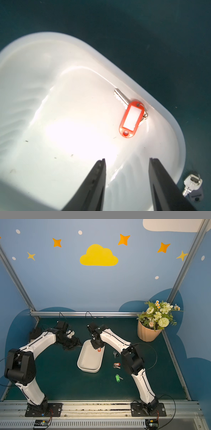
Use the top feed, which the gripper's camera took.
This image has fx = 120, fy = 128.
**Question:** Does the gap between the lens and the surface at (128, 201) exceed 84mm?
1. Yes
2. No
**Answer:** 1. Yes

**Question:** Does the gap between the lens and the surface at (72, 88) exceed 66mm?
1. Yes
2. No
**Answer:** 1. Yes

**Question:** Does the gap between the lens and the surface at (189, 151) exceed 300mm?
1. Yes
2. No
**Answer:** 2. No

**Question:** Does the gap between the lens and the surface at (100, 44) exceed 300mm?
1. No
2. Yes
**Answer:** 1. No

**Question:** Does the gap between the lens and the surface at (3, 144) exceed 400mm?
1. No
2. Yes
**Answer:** 1. No

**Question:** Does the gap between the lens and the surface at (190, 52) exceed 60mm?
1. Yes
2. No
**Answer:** 1. Yes

